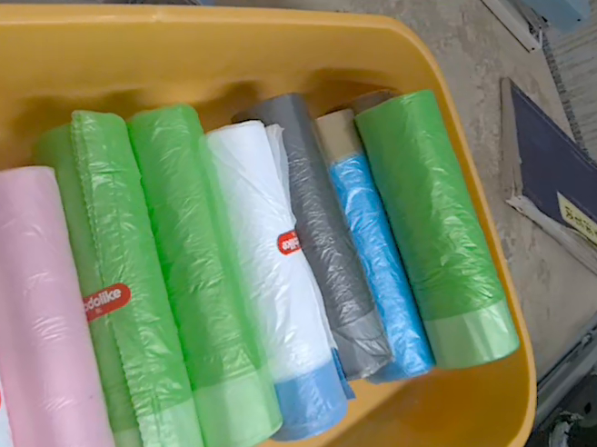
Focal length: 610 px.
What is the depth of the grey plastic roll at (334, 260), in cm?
30.6
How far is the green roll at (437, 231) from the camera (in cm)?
33.4
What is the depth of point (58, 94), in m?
0.277
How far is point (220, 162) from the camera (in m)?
0.302
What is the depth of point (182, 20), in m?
0.261
